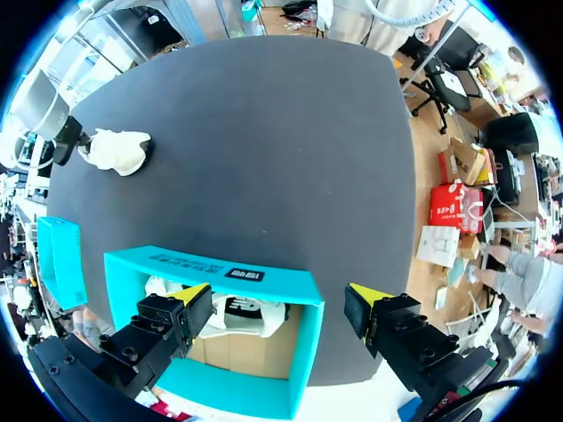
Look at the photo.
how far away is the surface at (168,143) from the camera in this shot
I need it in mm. Depth: 369 millimeters.
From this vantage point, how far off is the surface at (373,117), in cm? The depth is 35.9 centimeters.
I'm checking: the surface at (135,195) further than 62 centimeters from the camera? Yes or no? no
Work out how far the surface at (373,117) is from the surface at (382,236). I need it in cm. About 26.9 centimeters apart.
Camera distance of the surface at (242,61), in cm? Roughly 37.9 centimeters.
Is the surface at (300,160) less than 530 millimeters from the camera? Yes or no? yes
